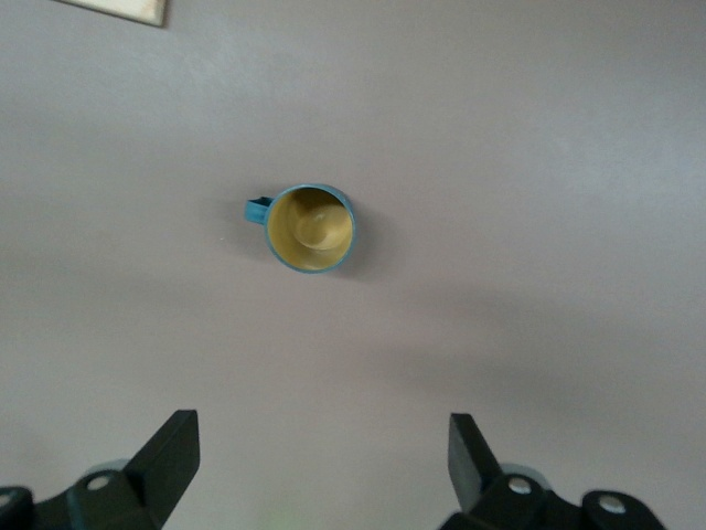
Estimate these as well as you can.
Give me the depth of pixel [374, 151].
A. 7.3 centimeters B. 13.6 centimeters C. 25.2 centimeters D. 46.7 centimeters
Answer: D. 46.7 centimeters
distance from pixel [111, 131] to pixel [427, 454]?
A. 95.6 centimeters B. 53.8 centimeters
Answer: B. 53.8 centimeters
Who's farther from the camera here, pixel [330, 49] or pixel [171, 385]?
A. pixel [330, 49] B. pixel [171, 385]
Answer: B. pixel [171, 385]
How far does pixel [427, 454] lie from the point of view of this shot?
A. 26.0 centimeters B. 54.7 centimeters
Answer: B. 54.7 centimeters
Is the gap between the camera and pixel [300, 314] smaller than 29 centimeters?
A. Yes B. No
Answer: B. No
please estimate depth for pixel [439, 297]
A. 50.1 centimeters B. 31.0 centimeters
Answer: A. 50.1 centimeters
